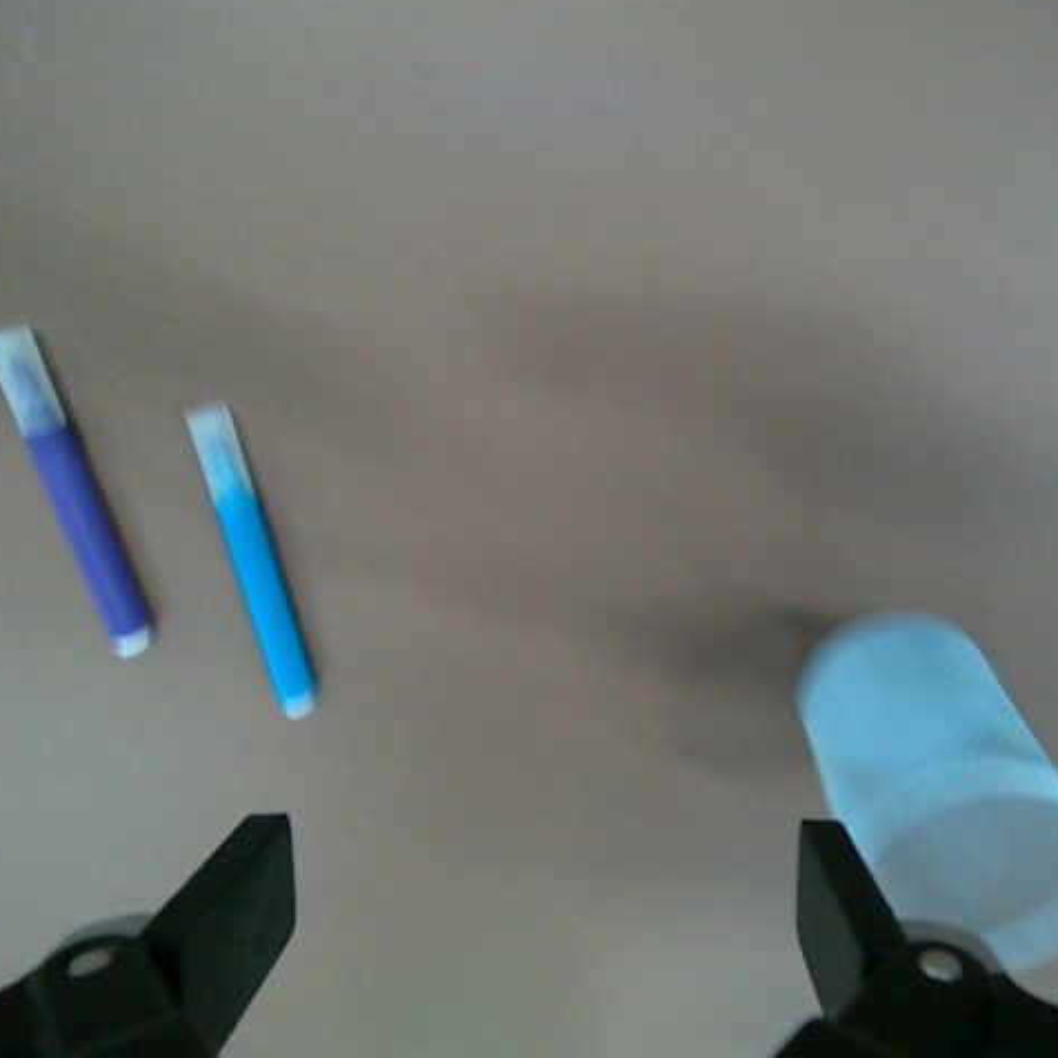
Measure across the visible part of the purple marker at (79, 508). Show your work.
Real span ≈ 13.5 cm
Endpoints: (3, 330), (141, 653)
Apparent span = √((141 - 3)² + (653 - 330)²) = 351 px
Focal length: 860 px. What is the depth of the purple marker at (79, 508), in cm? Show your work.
Depth = focal length × real span / apparent span = 860 × 13.5 / 351 = 33.1 cm
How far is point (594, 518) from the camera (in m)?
0.337
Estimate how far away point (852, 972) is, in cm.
11.6
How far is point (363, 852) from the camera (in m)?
0.417
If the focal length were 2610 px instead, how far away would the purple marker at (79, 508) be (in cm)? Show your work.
Depth = focal length × real span / apparent span = 2610 × 13.5 / 351 = 100.4 cm
